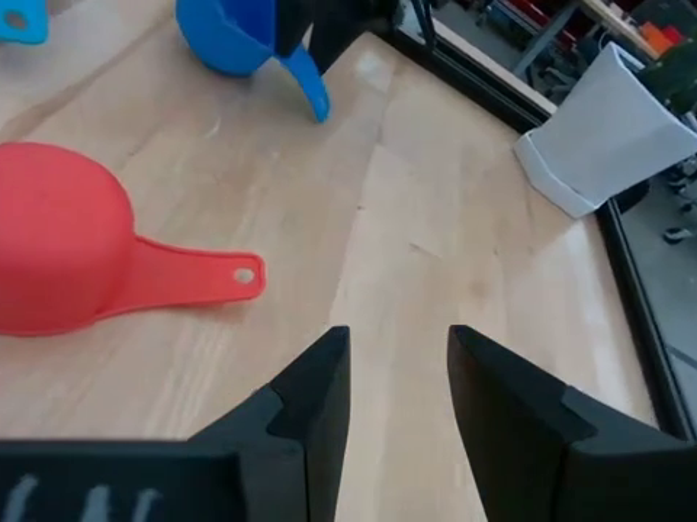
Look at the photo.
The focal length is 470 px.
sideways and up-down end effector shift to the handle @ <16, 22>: left 0.186 m, then up 0.089 m
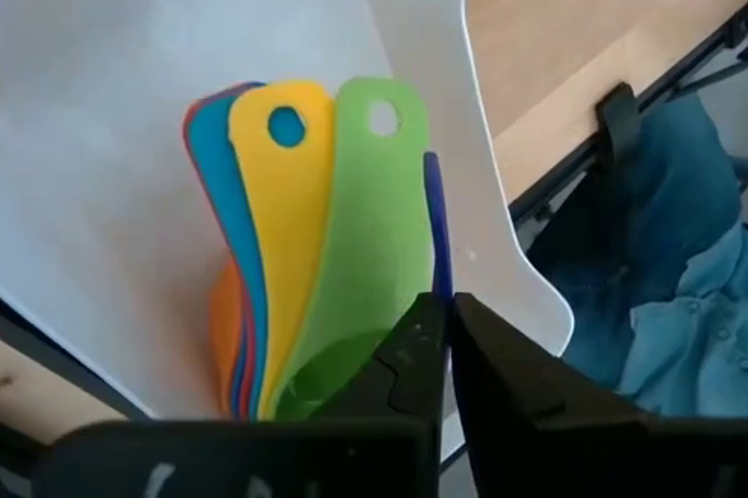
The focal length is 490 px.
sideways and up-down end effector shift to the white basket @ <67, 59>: left 0.116 m, then up 0.054 m
